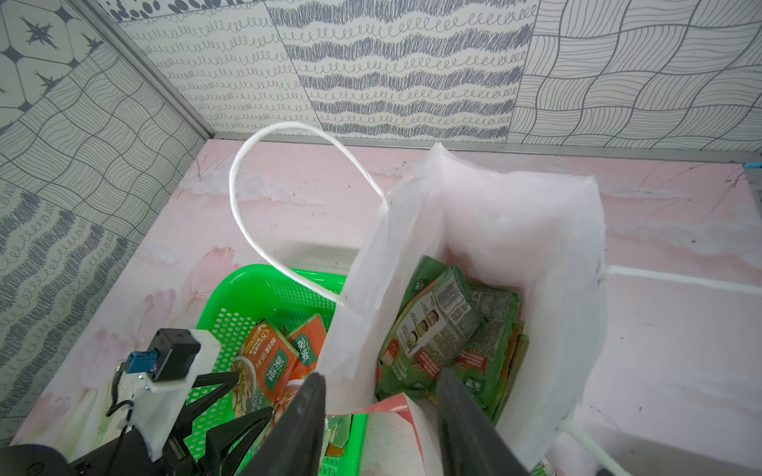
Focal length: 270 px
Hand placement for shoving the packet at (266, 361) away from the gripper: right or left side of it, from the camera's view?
Right

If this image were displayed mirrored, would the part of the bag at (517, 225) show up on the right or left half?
Left

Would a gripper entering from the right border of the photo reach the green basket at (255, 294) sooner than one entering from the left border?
No

